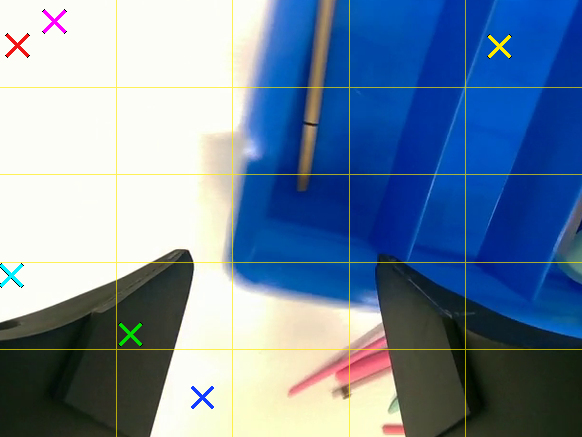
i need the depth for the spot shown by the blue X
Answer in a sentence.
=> The camera is separated from the spot shown by the blue X by 10.8 inches.
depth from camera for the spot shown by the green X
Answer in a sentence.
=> The distance between the lens and the spot shown by the green X is 3.9 inches.
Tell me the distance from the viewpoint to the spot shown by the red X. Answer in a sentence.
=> The z-distance from the camera to the spot shown by the red X is 7.9 inches.
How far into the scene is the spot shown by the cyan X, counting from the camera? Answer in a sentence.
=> From the lens, the spot shown by the cyan X is about 9.2 inches away.
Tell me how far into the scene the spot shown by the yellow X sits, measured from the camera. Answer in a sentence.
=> The spot shown by the yellow X is at a depth of 8.8 inches.
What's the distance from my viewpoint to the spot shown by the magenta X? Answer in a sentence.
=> The spot shown by the magenta X has a depth from the camera of 7.9 inches.
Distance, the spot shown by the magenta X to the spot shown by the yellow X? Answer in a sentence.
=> The distance of the spot shown by the magenta X from the spot shown by the yellow X is about 10.0 inches.
